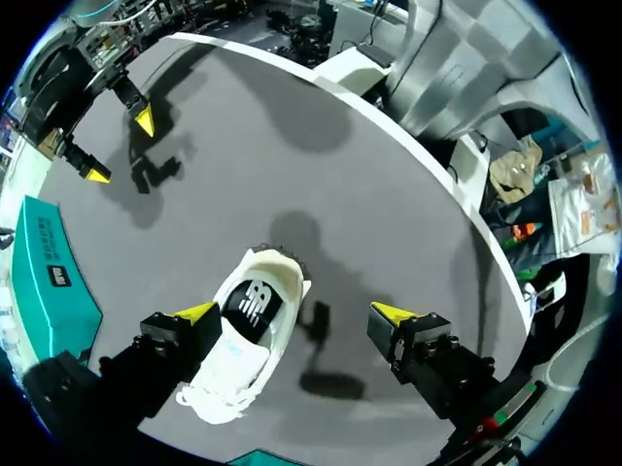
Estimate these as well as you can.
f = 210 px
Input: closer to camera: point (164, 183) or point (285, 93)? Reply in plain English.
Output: Looks like point (164, 183).
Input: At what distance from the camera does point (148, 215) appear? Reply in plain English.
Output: Depth: 26 cm.
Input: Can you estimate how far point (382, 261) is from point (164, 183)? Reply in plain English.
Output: Close to 36 cm.
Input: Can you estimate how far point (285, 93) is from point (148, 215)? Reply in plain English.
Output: Somewhere around 32 cm.
